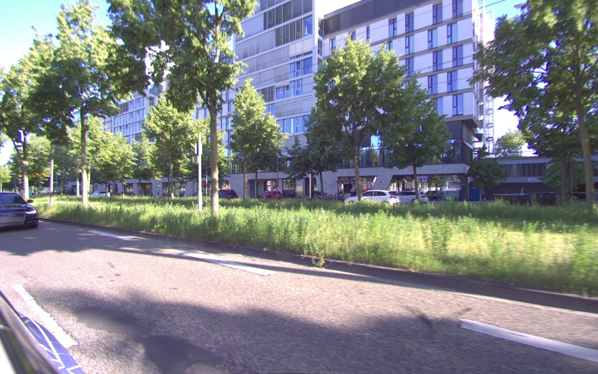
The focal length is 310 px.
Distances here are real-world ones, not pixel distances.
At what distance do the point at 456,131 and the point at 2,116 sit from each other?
42.7m

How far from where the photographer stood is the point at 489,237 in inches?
218

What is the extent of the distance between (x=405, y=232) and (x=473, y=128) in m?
43.3

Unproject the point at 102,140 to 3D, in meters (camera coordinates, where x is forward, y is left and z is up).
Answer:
(43.49, 26.91, 6.16)

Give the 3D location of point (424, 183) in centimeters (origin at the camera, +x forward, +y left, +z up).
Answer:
(4034, -1689, 34)

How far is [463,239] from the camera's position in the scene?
17.8 feet

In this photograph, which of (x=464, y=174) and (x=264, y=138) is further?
(x=464, y=174)

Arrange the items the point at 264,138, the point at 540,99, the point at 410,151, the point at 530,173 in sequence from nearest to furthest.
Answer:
the point at 540,99 → the point at 264,138 → the point at 410,151 → the point at 530,173

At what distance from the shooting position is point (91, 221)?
12286 mm

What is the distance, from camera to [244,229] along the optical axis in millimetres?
7981

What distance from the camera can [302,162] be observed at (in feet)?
113

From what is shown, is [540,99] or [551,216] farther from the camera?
[540,99]

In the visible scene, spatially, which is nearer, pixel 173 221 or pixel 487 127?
pixel 173 221

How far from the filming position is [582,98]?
1297 centimetres

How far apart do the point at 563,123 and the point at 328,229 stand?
22678mm

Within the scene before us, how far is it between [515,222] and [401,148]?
55.0 ft

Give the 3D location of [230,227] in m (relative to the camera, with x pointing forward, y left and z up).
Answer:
(7.45, 1.53, -0.97)

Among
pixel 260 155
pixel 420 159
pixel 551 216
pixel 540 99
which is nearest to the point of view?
pixel 551 216

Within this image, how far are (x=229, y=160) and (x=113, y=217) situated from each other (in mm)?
34608

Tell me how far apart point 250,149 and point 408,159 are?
45.1ft

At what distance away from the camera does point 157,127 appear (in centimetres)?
2900

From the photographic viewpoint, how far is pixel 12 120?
20855mm

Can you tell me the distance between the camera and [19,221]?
12248mm
